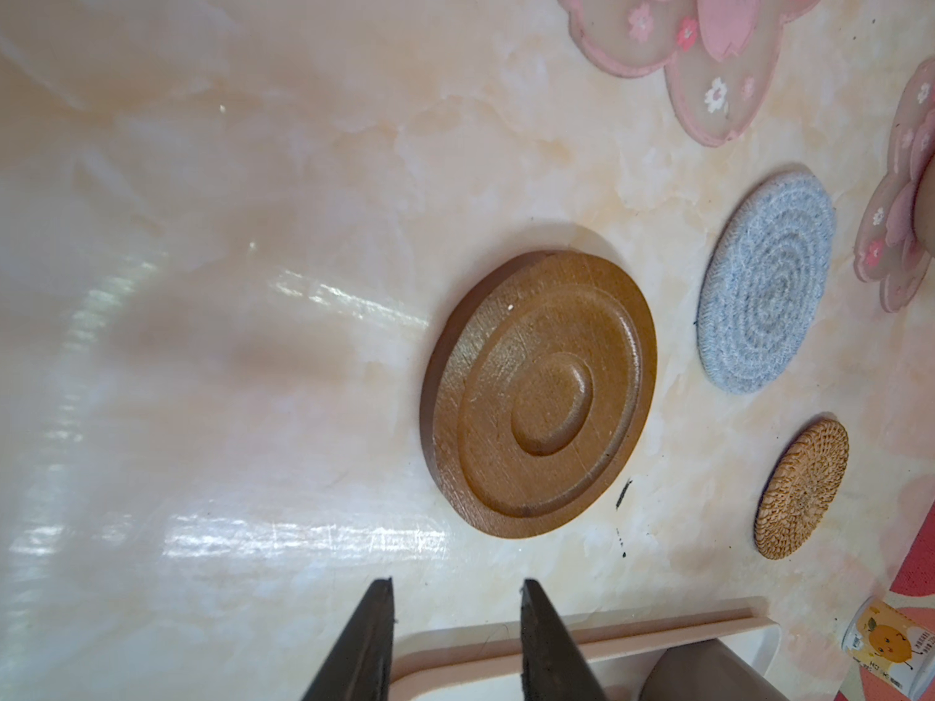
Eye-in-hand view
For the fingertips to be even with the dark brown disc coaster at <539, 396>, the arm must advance 3 in.
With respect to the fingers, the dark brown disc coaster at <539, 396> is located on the right.
